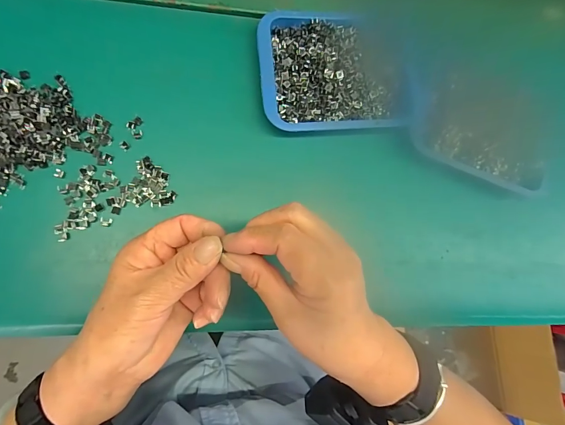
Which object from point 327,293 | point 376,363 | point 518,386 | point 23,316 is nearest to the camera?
point 327,293

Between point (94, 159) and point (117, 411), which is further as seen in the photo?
point (94, 159)

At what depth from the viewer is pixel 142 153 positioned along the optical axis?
0.299m

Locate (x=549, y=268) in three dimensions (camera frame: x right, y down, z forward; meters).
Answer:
(0.280, 0.059, 0.378)

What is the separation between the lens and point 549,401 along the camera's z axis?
86.1 centimetres

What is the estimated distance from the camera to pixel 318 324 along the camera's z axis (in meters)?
0.199

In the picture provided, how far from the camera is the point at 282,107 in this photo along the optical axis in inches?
12.59

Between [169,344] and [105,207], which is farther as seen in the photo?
[105,207]

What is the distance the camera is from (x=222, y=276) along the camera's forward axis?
0.215 m

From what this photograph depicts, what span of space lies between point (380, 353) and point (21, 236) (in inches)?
11.57

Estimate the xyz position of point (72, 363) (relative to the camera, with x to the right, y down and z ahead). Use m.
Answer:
(-0.129, 0.092, 0.201)

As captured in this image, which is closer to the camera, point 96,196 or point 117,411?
point 117,411

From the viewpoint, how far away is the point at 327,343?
204 mm

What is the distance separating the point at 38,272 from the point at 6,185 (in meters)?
0.077

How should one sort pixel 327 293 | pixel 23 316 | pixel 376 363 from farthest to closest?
pixel 23 316 > pixel 376 363 > pixel 327 293

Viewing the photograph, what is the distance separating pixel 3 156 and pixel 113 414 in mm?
220

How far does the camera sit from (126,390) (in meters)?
0.220

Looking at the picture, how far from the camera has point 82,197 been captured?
0.283 m

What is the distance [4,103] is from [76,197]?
9.5 centimetres

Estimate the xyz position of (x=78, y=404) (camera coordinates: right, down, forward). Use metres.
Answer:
(-0.128, 0.120, 0.206)

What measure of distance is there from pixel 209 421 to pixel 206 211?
17.6cm

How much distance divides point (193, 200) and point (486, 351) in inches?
40.17

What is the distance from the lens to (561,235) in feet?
1.260
